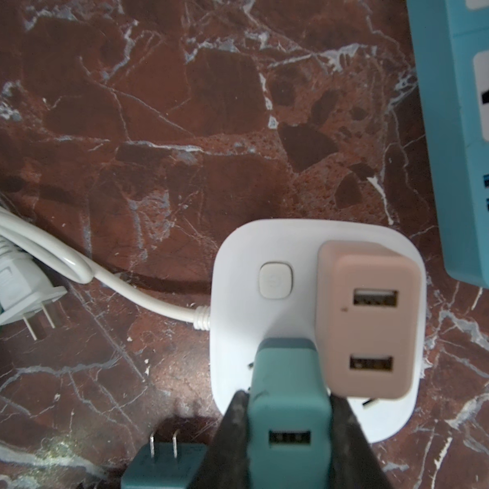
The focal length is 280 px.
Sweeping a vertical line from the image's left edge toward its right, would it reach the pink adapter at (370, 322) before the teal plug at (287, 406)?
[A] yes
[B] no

[B] no

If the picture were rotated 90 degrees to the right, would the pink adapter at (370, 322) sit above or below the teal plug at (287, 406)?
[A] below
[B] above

[A] below

